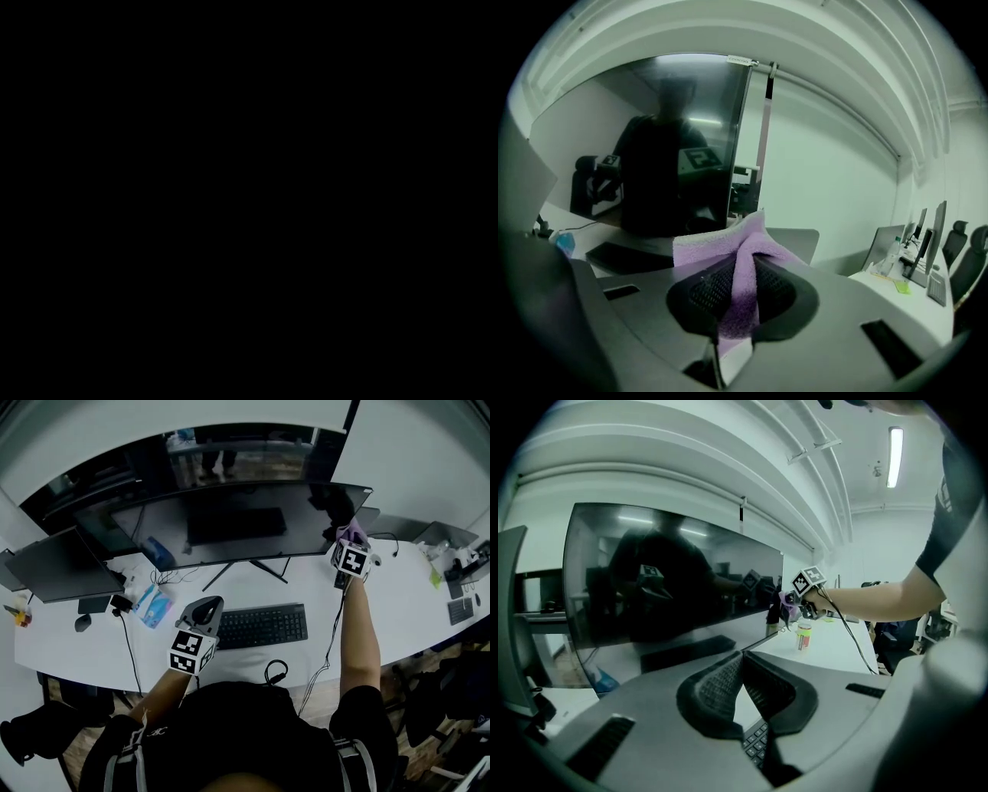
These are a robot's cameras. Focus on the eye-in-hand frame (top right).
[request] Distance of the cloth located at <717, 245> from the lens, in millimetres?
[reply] 102 mm.
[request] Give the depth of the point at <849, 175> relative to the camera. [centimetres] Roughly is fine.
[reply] 61 cm.
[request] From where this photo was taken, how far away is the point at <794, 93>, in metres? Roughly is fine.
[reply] 0.50 m.
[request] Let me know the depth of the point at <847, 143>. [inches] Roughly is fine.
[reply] 23 in.
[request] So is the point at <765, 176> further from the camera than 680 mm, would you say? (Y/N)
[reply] N.
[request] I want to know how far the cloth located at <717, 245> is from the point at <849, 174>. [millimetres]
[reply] 891 mm.
